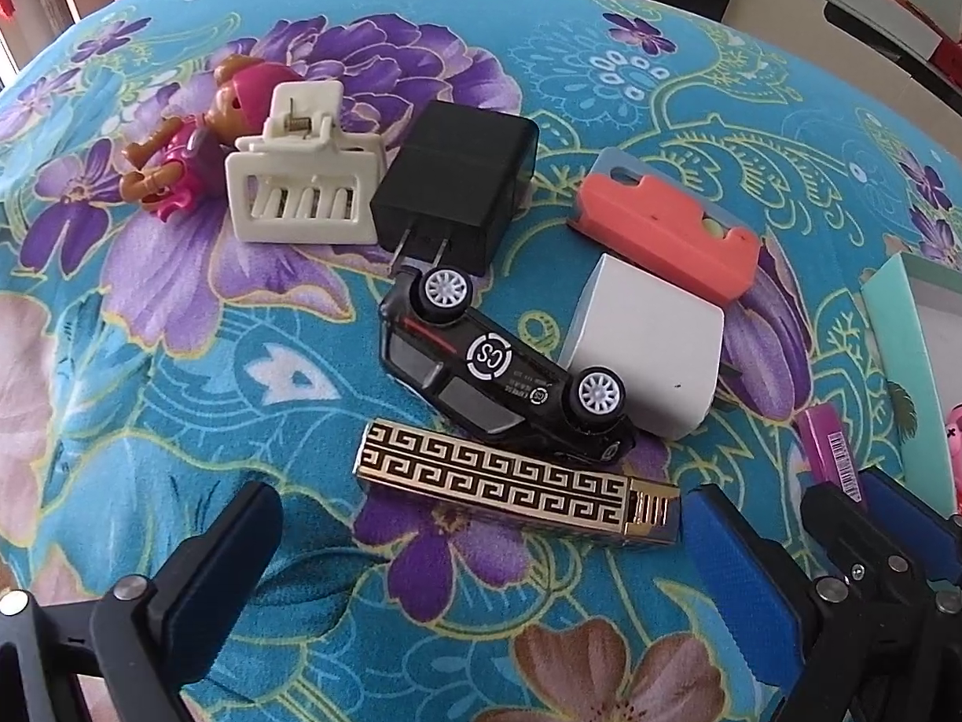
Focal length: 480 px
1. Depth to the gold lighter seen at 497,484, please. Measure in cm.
10.6
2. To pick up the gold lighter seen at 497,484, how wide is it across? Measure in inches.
0.6
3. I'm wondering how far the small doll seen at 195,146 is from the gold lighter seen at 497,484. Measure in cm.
15.0
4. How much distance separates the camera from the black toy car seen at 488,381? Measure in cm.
10.9
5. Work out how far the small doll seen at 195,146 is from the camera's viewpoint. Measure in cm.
14.0
